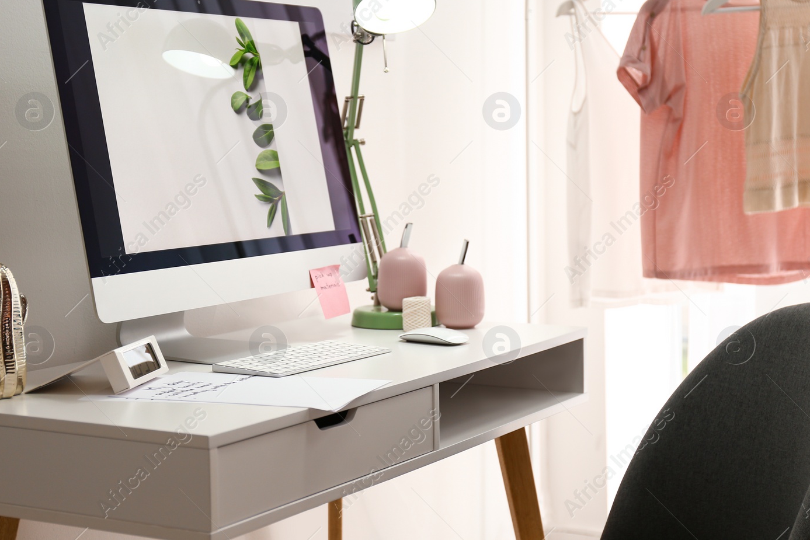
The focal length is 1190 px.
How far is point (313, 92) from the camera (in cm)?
186.6
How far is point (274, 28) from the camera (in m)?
1.80
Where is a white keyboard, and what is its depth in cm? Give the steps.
Position in the image: (298, 358)
Opposite edges: (214, 369), (391, 351)
Apparent size = √((391 − 214)² + (369 − 351)²) = 178 px
True size ≈ 23.6 cm
Distance from the camera = focal length × true size ÷ apparent size = 1190 × 23.6 ÷ 178 = 157.8 cm
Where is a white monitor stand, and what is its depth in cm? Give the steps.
Position in the image: (180, 339)
Opposite edges: (119, 324), (243, 355)
Apparent size = √((243 − 119)² + (355 − 324)²) = 128 px
True size ≈ 17.3 cm
Distance from the camera = focal length × true size ÷ apparent size = 1190 × 17.3 ÷ 128 = 160.8 cm
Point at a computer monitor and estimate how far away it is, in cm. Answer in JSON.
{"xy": [198, 153], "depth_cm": 162.7}
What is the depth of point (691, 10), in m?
2.39
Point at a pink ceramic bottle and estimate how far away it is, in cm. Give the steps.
Position in the image: (459, 295)
Opposite edges: (458, 328), (464, 239)
Apparent size = √((464 − 458)² + (328 − 239)²) = 89 px
True size ≈ 13.8 cm
Distance from the camera = focal length × true size ÷ apparent size = 1190 × 13.8 ÷ 89 = 184.5 cm
